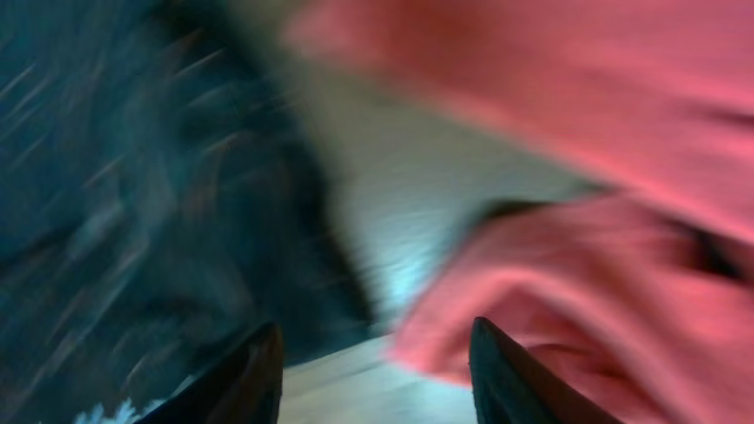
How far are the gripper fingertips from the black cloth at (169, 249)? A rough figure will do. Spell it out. One hundred fifty-seven millimetres
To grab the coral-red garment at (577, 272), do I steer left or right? Right
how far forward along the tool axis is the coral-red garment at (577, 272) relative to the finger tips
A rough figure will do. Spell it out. Fifty-four millimetres
